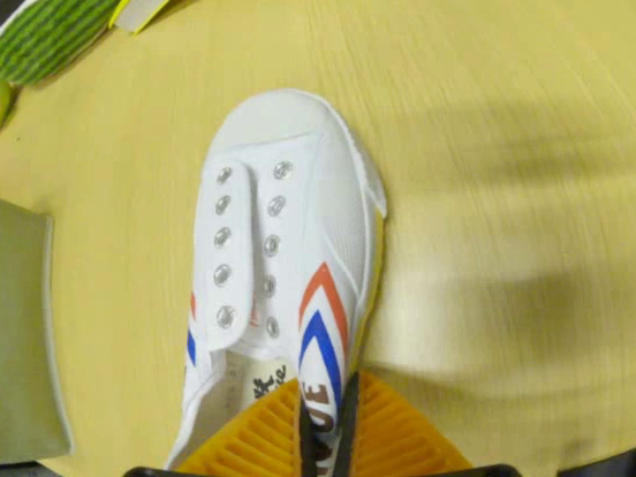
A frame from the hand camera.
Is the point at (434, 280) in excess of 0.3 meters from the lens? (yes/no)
no
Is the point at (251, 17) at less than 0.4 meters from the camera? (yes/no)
yes
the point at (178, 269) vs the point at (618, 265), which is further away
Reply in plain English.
It's the point at (178, 269).
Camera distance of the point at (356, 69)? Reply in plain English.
Roughly 0.228 meters from the viewpoint.
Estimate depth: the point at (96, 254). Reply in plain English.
About 0.273 meters.
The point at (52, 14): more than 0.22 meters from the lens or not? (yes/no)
yes
